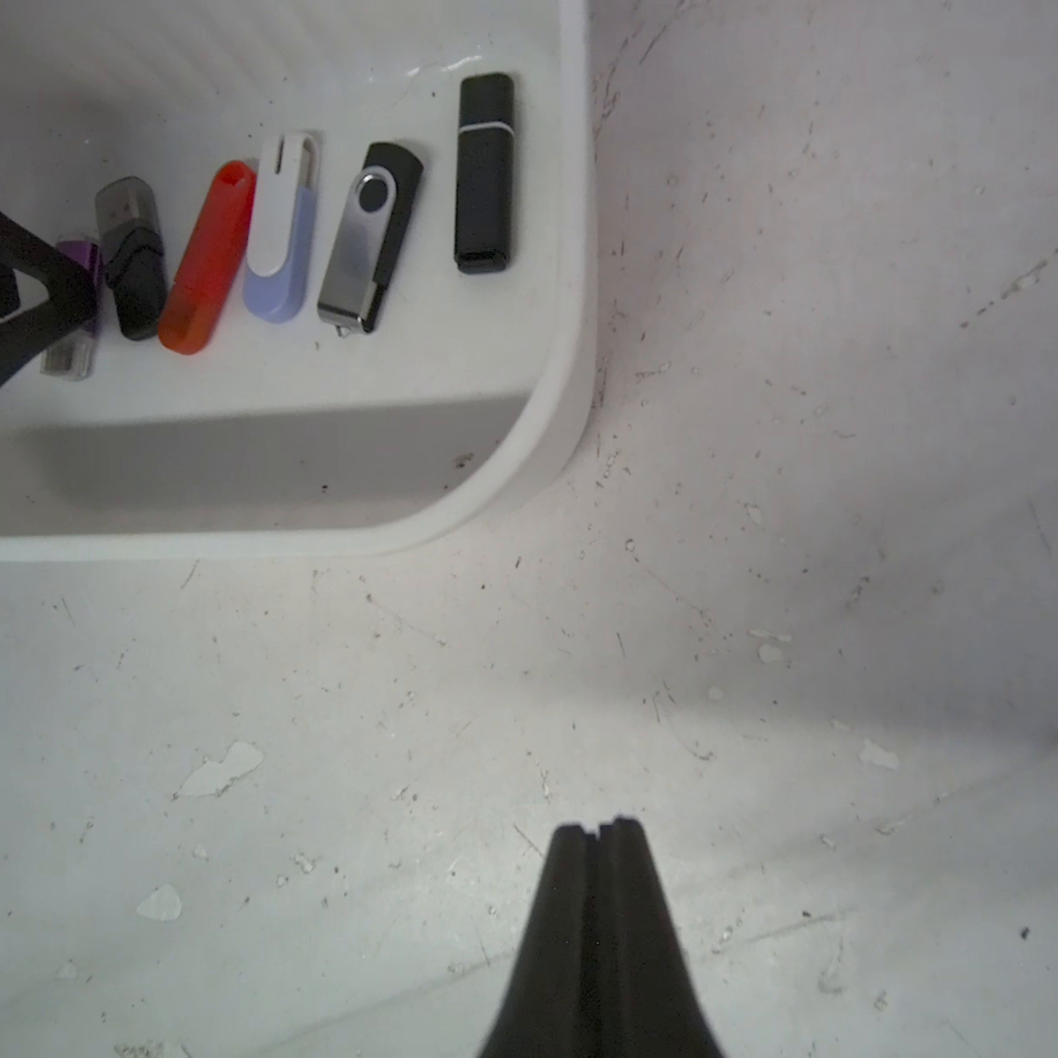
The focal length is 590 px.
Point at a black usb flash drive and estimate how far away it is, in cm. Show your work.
Location: (488, 93)
Endpoints: (482, 272), (488, 74)
Size in the image = √((488 − 482)² + (272 − 74)²) = 198 px
True size ≈ 5.8 cm
Depth = focal length × true size / size in the image = 590 × 5.8 / 198 = 17.3 cm
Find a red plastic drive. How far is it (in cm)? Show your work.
Location: (217, 244)
Endpoints: (175, 351), (248, 167)
Size in the image = √((248 − 175)² + (351 − 167)²) = 198 px
True size ≈ 6.5 cm
Depth = focal length × true size / size in the image = 590 × 6.5 / 198 = 19.4 cm
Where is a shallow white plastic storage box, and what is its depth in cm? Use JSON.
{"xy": [294, 443], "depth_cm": 20.1}
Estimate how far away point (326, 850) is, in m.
0.19
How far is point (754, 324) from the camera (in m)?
0.17
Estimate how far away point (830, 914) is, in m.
0.16
